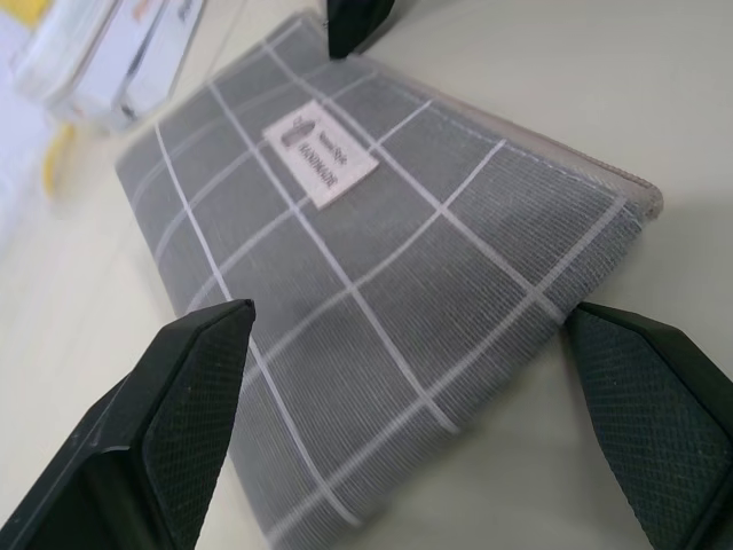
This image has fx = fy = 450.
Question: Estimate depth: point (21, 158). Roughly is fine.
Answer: Around 57 cm.

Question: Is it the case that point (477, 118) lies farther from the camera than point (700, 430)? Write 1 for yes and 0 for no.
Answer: 1

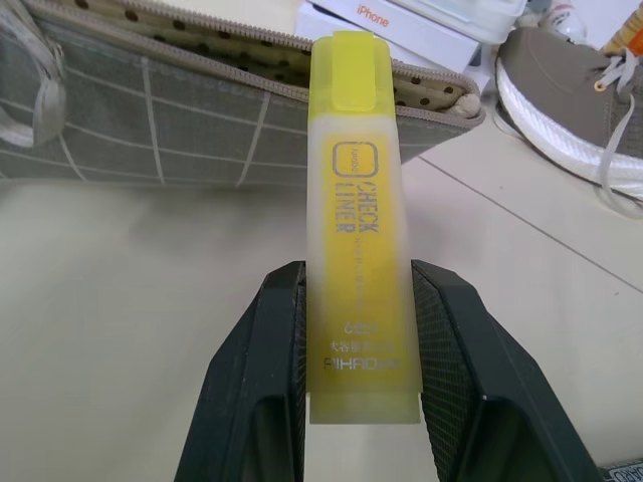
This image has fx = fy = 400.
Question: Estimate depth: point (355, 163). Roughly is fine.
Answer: Around 10 cm.

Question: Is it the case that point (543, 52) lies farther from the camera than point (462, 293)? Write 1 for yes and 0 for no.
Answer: 1

